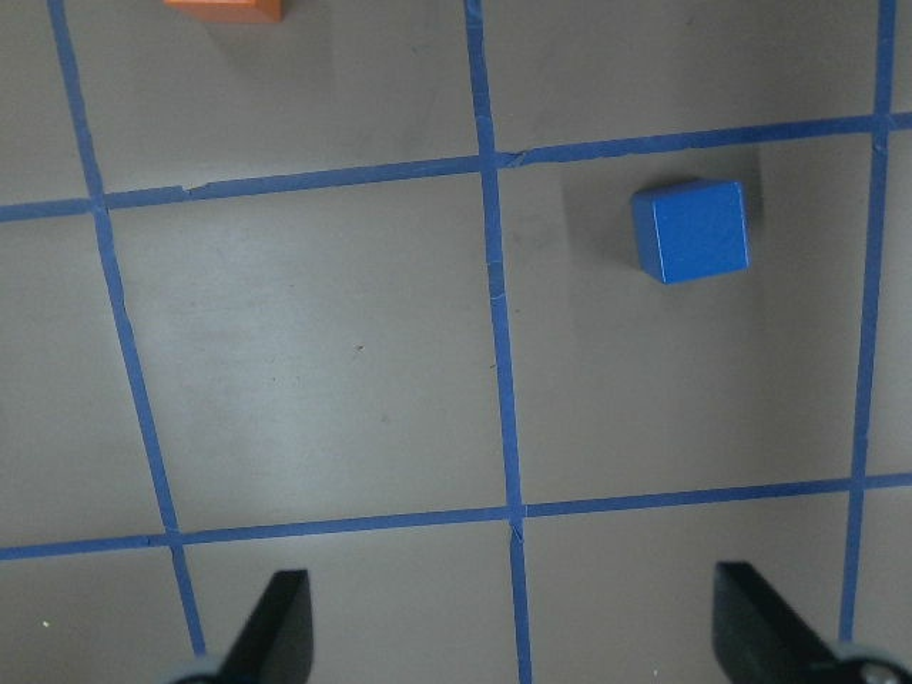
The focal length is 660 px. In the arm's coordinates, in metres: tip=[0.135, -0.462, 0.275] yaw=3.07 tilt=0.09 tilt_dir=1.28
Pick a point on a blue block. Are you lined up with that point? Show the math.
Blue block: at (690, 230)
Spot straight below the gripper: (485, 345)
Offset right in the image ≈ 0.113 m
Offset up in the image ≈ 0.074 m
Image right, in the arm's axes = (cos(yaw), sin(yaw)) = (cos(3.07), sin(3.07)) = (-0.997, 0.072)
Image up, in the arm's axes = (-sin(yaw), cos(yaw)) = (-0.072, -0.997)
Move = offset right × image right + offset up × image up = 0.113 × (-0.997, 0.072) + 0.074 × (-0.072, -0.997) = (-0.118, -0.066) m
Goal = tip + move = (0.135, -0.462) + (-0.118, -0.066) = (0.017, -0.528) m
Distance to move = √((-0.118)² + (-0.066)²) = 0.135 m
Lined up (within 0.02 m)? 0.135 ≥ 0.02, so no
